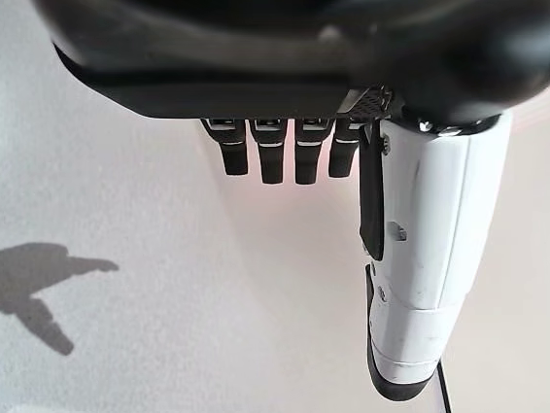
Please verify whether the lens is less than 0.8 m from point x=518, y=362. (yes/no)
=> no
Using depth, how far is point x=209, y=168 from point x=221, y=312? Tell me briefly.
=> Close to 0.353 m.
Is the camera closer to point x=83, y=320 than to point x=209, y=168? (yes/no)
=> yes
